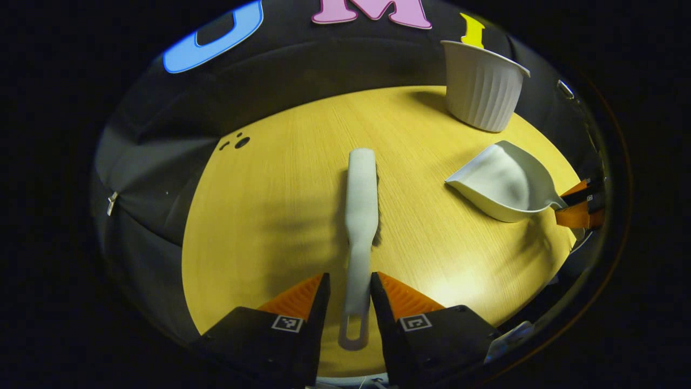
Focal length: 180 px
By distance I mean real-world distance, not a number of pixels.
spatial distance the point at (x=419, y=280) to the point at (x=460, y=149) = 27.6 centimetres
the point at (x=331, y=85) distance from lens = 39.4 centimetres
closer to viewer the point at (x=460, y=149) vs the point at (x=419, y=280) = The point at (x=419, y=280)
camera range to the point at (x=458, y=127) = 30.5 centimetres
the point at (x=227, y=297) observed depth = 18.7 centimetres
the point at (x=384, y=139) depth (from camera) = 31.2 centimetres
